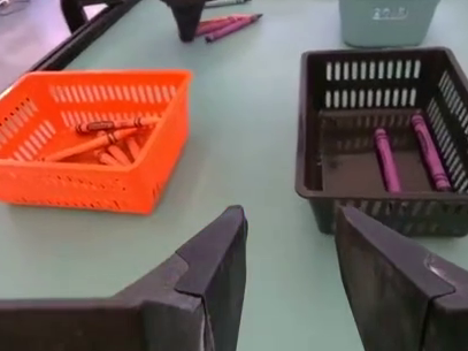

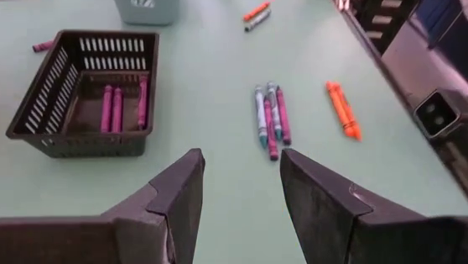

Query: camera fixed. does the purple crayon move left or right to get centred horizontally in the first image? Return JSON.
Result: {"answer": "left"}
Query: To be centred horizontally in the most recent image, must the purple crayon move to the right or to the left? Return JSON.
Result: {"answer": "right"}
